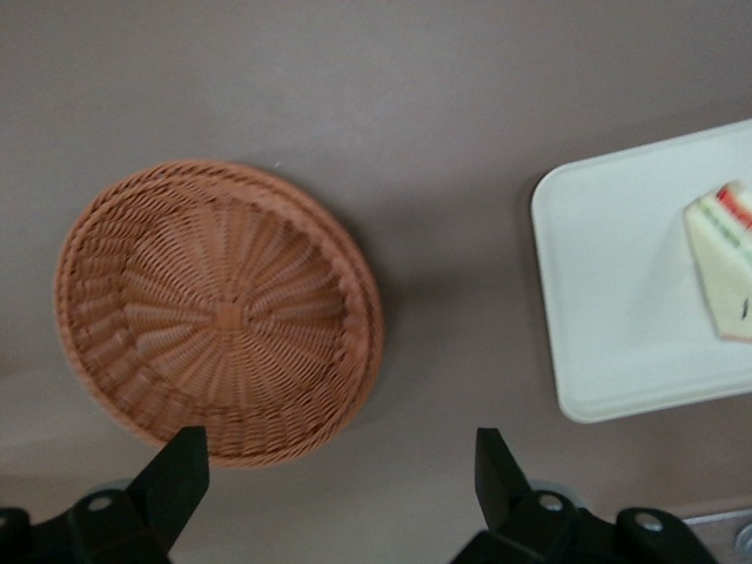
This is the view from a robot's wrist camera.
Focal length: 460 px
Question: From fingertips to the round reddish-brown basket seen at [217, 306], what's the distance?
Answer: about 12.2 inches

